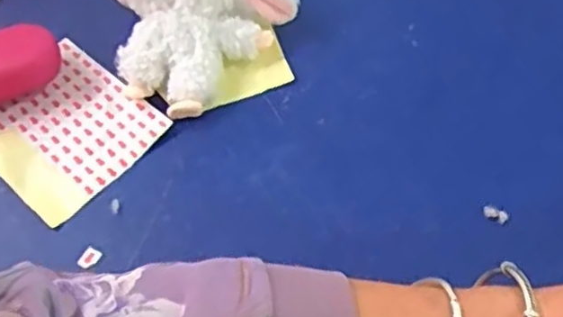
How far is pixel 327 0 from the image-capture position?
51.1 cm

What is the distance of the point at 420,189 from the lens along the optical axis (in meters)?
0.426

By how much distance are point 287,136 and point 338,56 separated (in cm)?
7.1

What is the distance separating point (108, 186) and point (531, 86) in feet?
0.927

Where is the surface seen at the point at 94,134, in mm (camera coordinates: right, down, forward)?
(-123, -16, 467)

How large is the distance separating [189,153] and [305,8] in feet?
0.444

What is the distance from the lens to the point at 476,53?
47.6 centimetres

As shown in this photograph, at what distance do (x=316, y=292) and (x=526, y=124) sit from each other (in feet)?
0.661

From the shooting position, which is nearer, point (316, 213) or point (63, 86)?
point (316, 213)

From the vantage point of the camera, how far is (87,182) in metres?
0.446

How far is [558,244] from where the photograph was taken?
0.399 m

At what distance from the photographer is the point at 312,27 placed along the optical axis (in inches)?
19.53

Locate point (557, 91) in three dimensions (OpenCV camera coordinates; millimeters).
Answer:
(182, -44, 456)

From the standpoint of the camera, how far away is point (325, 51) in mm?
487

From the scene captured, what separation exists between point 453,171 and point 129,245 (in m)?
0.204

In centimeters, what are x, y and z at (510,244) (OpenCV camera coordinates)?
(13.3, 5.0, 40.0)

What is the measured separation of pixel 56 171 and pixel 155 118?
71 mm

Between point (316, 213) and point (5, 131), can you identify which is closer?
point (316, 213)

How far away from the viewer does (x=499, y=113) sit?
0.453m

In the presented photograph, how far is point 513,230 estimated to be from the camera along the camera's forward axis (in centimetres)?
40.4

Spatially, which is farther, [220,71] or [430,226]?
[220,71]
